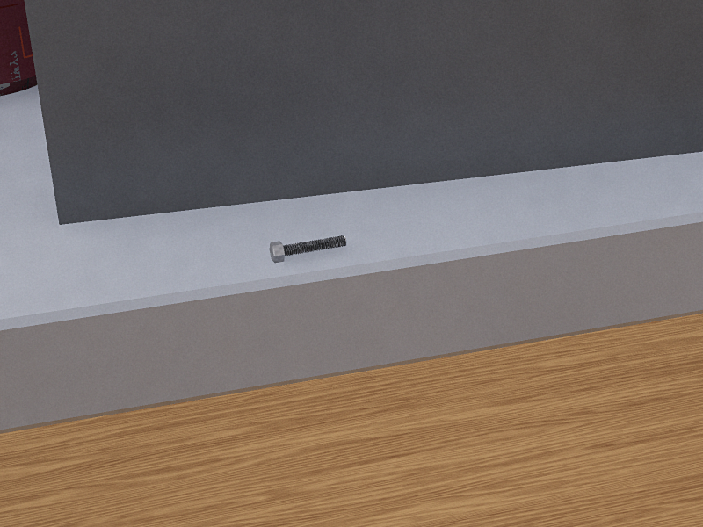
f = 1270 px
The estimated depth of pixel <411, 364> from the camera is 175.1 cm.
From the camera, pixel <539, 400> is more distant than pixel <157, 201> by 126.4 cm.
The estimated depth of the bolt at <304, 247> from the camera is 32.3 cm.
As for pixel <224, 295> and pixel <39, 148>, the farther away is pixel <39, 148>.
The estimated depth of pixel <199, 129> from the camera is 36.0 cm.
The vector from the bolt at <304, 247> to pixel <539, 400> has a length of 134.2 cm.
